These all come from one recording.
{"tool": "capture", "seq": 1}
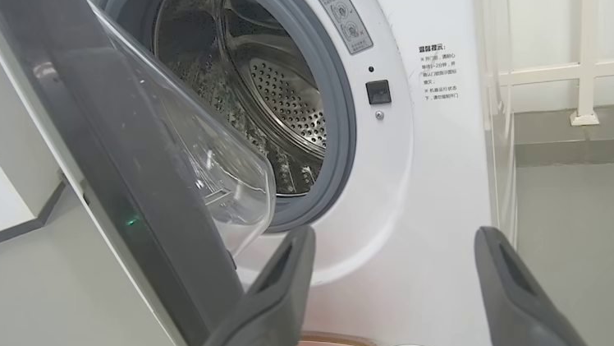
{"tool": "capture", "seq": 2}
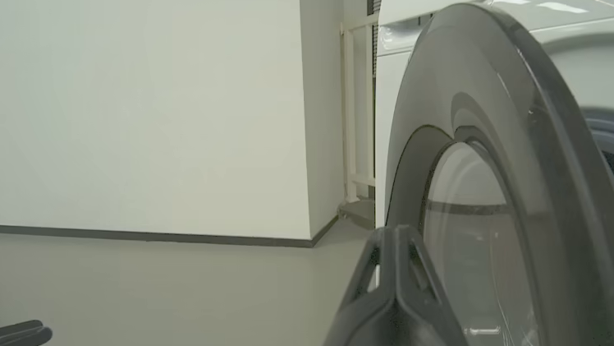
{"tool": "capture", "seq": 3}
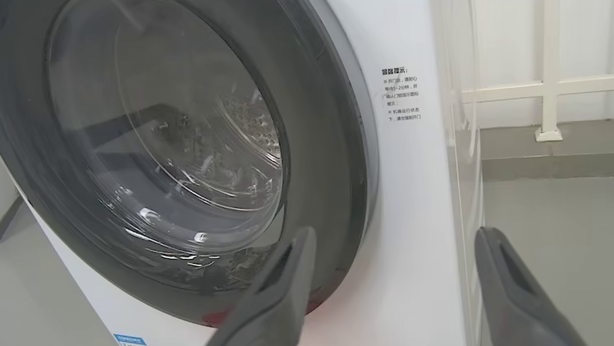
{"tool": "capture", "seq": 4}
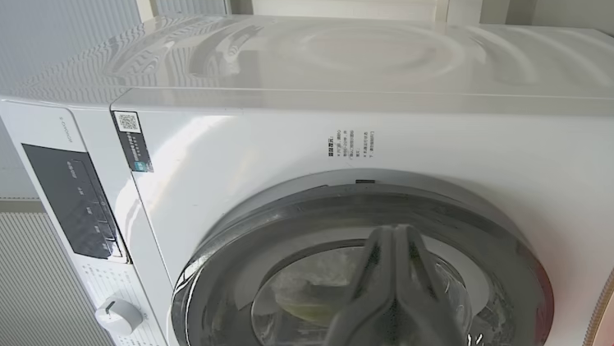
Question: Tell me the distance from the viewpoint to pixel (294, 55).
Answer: 18.0 inches

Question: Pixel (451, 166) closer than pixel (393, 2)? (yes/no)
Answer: yes

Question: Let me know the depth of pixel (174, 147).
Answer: 15.8 inches

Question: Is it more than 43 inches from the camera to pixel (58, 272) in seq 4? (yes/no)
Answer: yes

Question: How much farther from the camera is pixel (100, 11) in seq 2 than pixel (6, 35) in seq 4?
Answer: 23.4 inches

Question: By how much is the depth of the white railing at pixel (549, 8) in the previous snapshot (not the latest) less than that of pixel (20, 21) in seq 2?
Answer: 37.6 inches

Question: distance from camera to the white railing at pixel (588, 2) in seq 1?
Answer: 30.6 inches

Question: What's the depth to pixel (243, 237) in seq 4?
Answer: 15.4 inches

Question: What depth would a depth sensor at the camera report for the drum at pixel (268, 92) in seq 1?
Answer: 29.0 inches

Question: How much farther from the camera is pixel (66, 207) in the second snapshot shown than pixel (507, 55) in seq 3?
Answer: 36.8 inches

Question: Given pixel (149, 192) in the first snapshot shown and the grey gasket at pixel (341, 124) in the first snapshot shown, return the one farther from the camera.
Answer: the grey gasket at pixel (341, 124) in the first snapshot shown

